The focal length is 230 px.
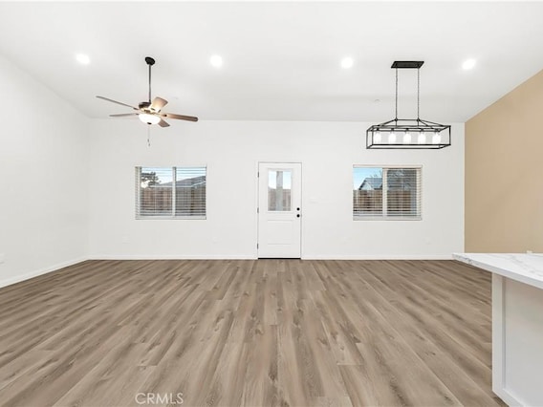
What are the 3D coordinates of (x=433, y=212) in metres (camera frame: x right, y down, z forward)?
(3.65, 0.20, 5.04)

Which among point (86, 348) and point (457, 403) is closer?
point (457, 403)

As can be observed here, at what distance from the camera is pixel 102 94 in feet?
14.6

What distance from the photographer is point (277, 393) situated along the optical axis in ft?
4.96

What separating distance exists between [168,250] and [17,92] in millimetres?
3579

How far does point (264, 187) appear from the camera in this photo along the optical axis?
5.28 meters

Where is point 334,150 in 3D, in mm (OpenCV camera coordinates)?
(1430, -1197, 5185)

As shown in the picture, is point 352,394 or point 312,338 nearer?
point 352,394

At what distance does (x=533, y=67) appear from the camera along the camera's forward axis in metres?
3.34

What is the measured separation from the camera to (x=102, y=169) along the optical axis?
5.35m

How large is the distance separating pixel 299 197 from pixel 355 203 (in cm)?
129

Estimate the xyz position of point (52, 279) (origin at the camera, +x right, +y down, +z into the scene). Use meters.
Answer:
(-3.53, 1.23, 3.97)

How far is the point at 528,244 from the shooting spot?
3.60 m

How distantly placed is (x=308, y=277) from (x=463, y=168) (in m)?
4.33

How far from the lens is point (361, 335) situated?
6.98 ft

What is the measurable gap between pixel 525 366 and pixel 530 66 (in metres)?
4.41

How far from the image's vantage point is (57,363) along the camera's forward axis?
1871 mm

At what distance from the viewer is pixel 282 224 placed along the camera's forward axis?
5.25m

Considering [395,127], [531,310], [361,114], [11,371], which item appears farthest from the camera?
[361,114]

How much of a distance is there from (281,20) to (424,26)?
5.70 ft

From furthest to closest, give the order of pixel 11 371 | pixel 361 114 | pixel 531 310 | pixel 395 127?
pixel 361 114
pixel 395 127
pixel 11 371
pixel 531 310

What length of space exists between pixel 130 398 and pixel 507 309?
7.87ft

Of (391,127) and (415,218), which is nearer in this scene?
(391,127)
